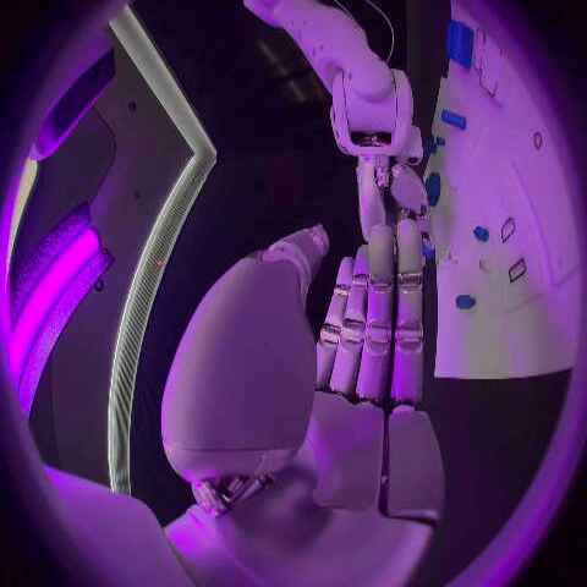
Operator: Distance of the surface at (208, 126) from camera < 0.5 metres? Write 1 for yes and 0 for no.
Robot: 0
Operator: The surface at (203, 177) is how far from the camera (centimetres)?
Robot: 120.2
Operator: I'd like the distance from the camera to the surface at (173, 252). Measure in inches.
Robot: 41.5
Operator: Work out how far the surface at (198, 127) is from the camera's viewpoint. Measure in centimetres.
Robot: 105.3
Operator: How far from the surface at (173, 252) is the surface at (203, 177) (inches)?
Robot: 23.4
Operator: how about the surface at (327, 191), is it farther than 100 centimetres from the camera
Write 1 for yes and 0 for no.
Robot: 0
